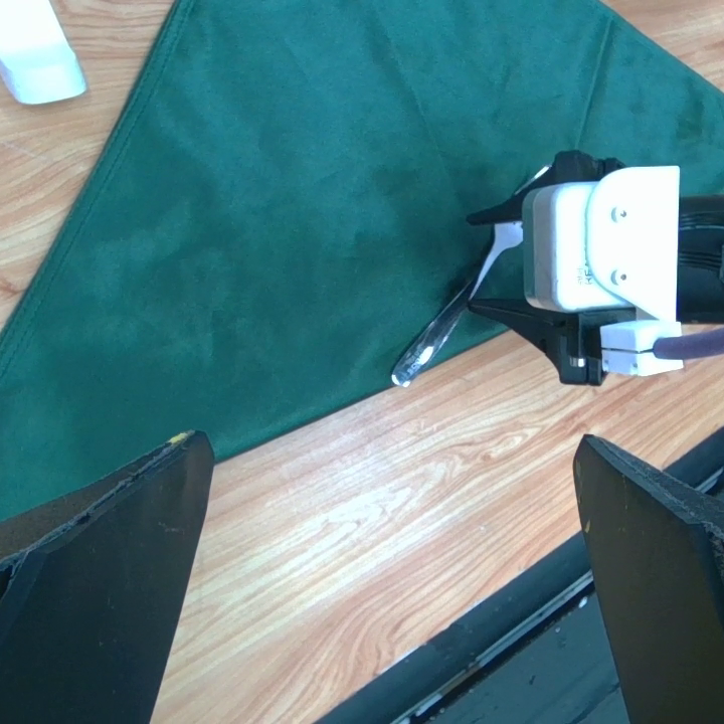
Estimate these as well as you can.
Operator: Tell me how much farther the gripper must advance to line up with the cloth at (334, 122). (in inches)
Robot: Ignoring sideways offset, the cloth at (334, 122) is ahead of the fingertips along the tool axis by 9.9in.
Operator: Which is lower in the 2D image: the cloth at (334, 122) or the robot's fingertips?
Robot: The robot's fingertips are lower in the 2D image.
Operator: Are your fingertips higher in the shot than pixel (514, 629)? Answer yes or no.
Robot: Yes.
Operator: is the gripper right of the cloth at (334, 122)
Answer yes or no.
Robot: yes
